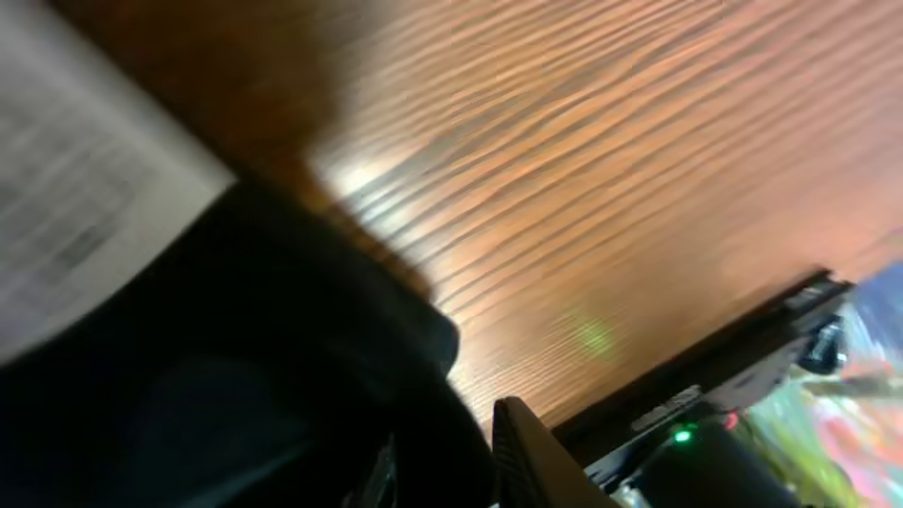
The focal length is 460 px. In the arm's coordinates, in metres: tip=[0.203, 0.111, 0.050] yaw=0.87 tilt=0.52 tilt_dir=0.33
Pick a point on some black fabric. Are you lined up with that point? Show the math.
Black fabric: at (223, 394)
Going straight down, the gripper lands at: (364, 263)
Error right in the image ≈ -0.047 m
Error up in the image ≈ -0.025 m
Image right, in the arm's axes = (cos(yaw), sin(yaw)) = (cos(0.87), sin(0.87)) = (0.645, 0.764)
Image up, in the arm's axes = (-sin(yaw), cos(yaw)) = (-0.764, 0.645)
Move = error right × image right + error up × image up = -0.047 × (0.645, 0.764) + (-0.025) × (-0.764, 0.645) = (-0.011, -0.052) m
New position = tip + move = (0.203, 0.111) + (-0.011, -0.052) = (0.192, 0.059) m
Length of the move = √((-0.011)² + (-0.052)²) = 0.053 m
Lined up (within 0.02 m)? 0.053 ≥ 0.02, so no
